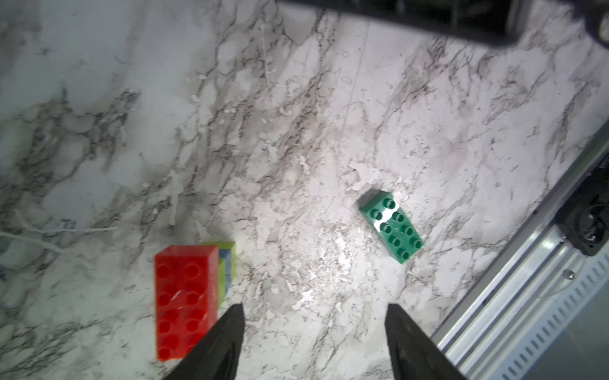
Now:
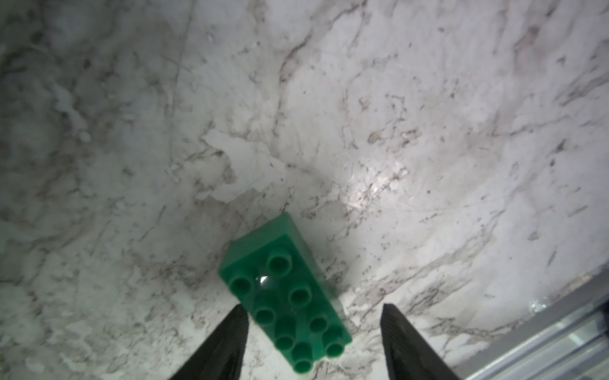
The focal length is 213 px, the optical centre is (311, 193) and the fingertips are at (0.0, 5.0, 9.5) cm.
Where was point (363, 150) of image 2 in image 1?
[408, 158]
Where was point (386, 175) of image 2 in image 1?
[420, 167]
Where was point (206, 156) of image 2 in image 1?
[349, 172]
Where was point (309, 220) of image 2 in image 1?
[391, 193]
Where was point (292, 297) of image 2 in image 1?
[398, 220]
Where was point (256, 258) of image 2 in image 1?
[380, 204]
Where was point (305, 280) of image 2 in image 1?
[400, 211]
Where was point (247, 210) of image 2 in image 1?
[366, 192]
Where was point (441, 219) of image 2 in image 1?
[449, 183]
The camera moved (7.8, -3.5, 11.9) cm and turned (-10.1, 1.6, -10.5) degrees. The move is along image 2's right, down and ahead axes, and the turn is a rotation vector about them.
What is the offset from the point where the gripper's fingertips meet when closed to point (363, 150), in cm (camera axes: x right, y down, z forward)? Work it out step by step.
Match in image 1: (408, 158)
Lens distortion: small
With the camera's turn undone = (408, 158) rotated by (10.1, -1.6, 10.5) degrees = (413, 137)
Shift in x = 413 − 363 = 50 px
Pixels from centre = 413 − 311 = 102 px
Depth = (focal length × move right − pixels from centre × move ahead) ÷ shift = (213 × 7.8 − 102 × 11.9) ÷ 50 = (1661.4 − 1213.8) ÷ 50 = 447.6 ÷ 50 = 9.0 cm
Right of the camera = (x − centre x) × depth ÷ focal length = (363 − 311) × 9.0 ÷ 213 = 2.2 cm
Down from the camera = (y − centre y) × depth ÷ focal length = (150 − 193) × 9.0 ÷ 213 = -1.8 cm
Offset = (right, down, depth) − fingertips = (2.2, -1.8, 9.0) − (0.0, 5.0, 9.5) = (2.2, -6.8, -0.5) cm
Between the fingers? no
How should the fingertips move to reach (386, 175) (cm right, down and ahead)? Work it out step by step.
Match in image 1: (420, 167)
Lens distortion: small
With the camera's turn undone = (420, 167) rotated by (10.1, -1.6, 10.5) degrees = (422, 149)
Shift in x = 422 − 386 = 36 px
Pixels from centre = 422 − 311 = 111 px
Depth = (focal length × move right − pixels from centre × move ahead) ÷ shift = (213 × 7.8 − 111 × 11.9) ÷ 36 = (1661.4 − 1320.9) ÷ 36 = 340.5 ÷ 36 = 9.5 cm
Right of the camera = (x − centre x) × depth ÷ focal length = (386 − 311) × 9.5 ÷ 213 = 3.3 cm
Down from the camera = (y − centre y) × depth ÷ focal length = (175 − 193) × 9.5 ÷ 213 = -0.8 cm
Offset = (right, down, depth) − fingertips = (3.3, -0.8, 9.5) − (0.0, 5.0, 9.5) = (3.3, -5.8, 0.0) cm
Between the fingers? no
